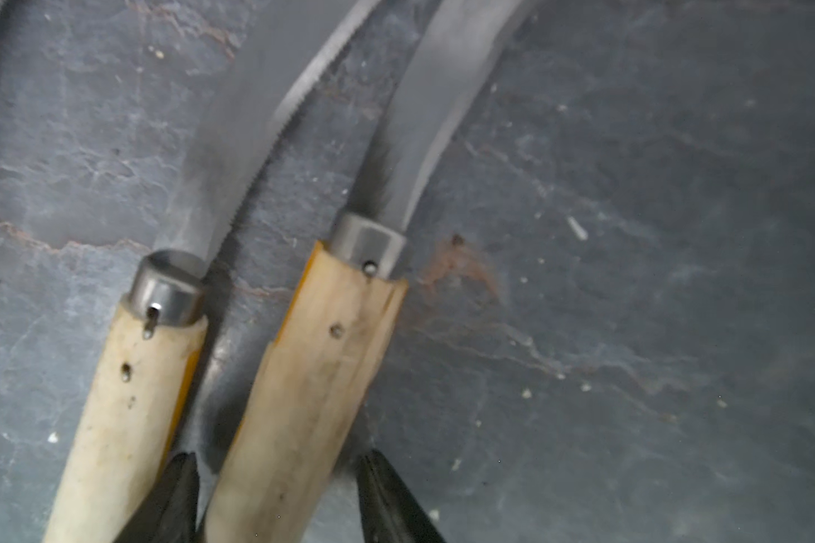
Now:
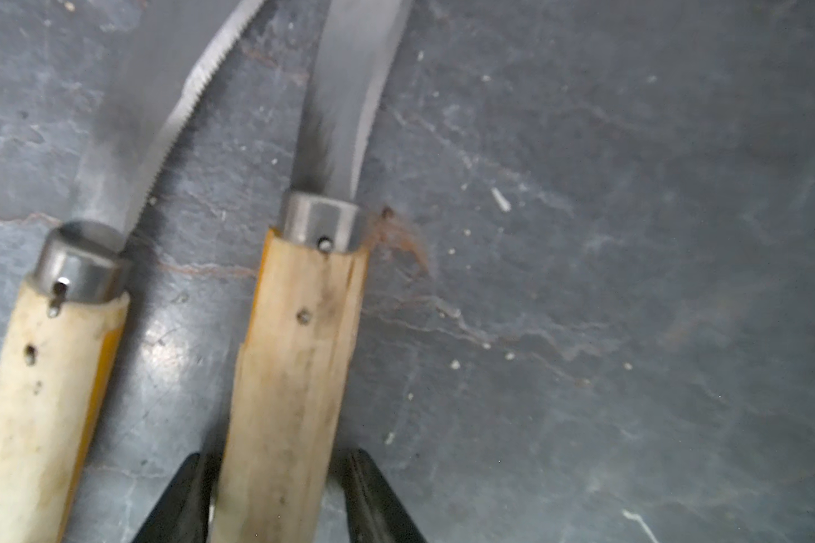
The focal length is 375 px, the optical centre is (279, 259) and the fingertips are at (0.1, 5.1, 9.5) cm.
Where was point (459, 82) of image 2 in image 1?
[534, 112]
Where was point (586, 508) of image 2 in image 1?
out of view
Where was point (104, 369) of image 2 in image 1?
[186, 385]
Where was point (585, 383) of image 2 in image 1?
[671, 419]
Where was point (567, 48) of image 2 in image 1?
[652, 74]
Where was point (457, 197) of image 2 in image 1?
[530, 226]
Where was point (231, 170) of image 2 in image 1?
[303, 200]
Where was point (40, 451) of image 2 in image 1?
[131, 459]
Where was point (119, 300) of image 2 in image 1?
[200, 323]
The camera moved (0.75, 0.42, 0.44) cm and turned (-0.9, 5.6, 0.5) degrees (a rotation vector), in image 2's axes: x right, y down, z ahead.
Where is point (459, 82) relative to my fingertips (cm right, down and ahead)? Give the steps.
In image 1: (534, 112)
Lens distortion: small, but non-square pixels can throw off triangulation
Depth by eye ≈ 7.8 cm
Right of the camera ≈ 3.8 cm
Down from the camera ≈ -3.4 cm
From the fingertips = (right, down, depth) - fingertips = (3.8, -3.4, 7.8) - (0.1, 5.1, 9.5) = (3.7, -8.5, -1.7) cm
Between the fingers? no
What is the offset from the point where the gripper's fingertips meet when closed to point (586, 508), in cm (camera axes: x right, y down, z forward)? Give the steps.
In image 1: out of view, so can't triangulate
Depth by eye ≈ 9.6 cm
Right of the camera ≈ 7.9 cm
Down from the camera ≈ 6.0 cm
From the fingertips = (right, down, depth) - fingertips = (7.9, 6.0, 9.6) - (0.1, 5.1, 9.5) = (7.8, 0.9, 0.1) cm
Between the fingers? no
